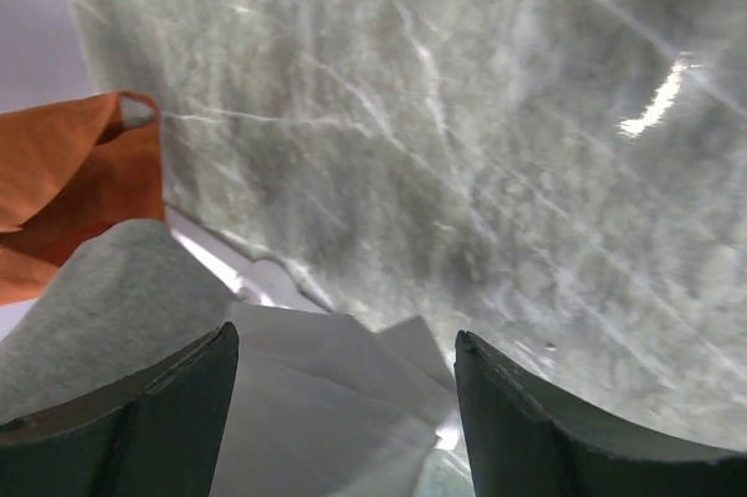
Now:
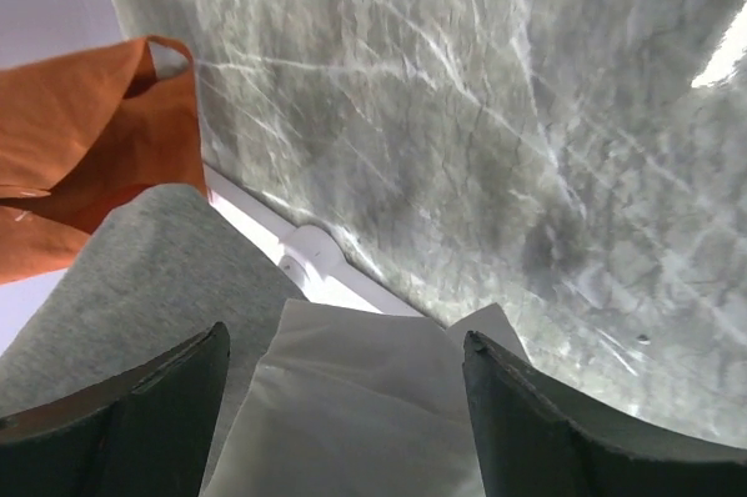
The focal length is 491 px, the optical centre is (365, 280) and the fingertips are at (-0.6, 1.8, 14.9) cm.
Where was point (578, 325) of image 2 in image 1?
[498, 337]
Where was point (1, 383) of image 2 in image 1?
out of view
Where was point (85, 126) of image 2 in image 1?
[57, 169]
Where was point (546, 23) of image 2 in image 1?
[452, 87]
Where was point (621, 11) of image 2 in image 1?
[505, 80]
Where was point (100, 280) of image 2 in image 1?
[72, 304]
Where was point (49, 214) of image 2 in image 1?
[18, 247]
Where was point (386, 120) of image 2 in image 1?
[330, 164]
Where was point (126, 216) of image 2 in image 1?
[97, 247]
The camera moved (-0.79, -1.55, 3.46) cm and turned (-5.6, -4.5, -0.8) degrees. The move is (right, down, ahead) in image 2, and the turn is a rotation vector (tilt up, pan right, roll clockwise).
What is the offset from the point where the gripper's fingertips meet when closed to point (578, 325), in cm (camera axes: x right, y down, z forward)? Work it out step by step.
Match in image 1: (498, 337)
Lens distortion: small
With the camera's turn undone = (498, 337) rotated by (5.6, 4.5, 0.8) degrees = (539, 292)
Parallax in x = 539 − 578 = -39 px
Pixels from centre = 539 − 365 = 174 px
Depth = (focal length × move right − pixels from centre × move ahead) / parallax = (491 × (-0.79) − 174 × 3.46) / (-39) = (-387.89 − 602.04) / (-39) = -989.93 / (-39) = 25.4 cm
Right of the camera = (x − centre x) × depth / focal length = (578 − 365) × 25.4 / 491 = 11.0 cm
Down from the camera = (y − centre y) × depth / focal length = (325 − 280) × 25.4 / 491 = 2.3 cm
From the fingertips = (right, down, depth) − fingertips = (11.0, 2.3, 25.4) − (-0.6, 1.8, 14.9) = (11.6, 0.5, 10.5) cm
Would the fingertips close on that exact spot? no
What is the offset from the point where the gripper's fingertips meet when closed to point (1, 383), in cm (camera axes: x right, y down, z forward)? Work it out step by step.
Match in image 1: out of view, so can't triangulate
Depth ≈ 21.0 cm
Right of the camera ≈ -15.8 cm
Down from the camera ≈ 4.5 cm
From the fingertips = (right, down, depth) − fingertips = (-15.8, 4.5, 21.0) − (-0.6, 1.8, 14.9) = (-15.2, 2.7, 6.1) cm
Would the fingertips close on that exact spot? no
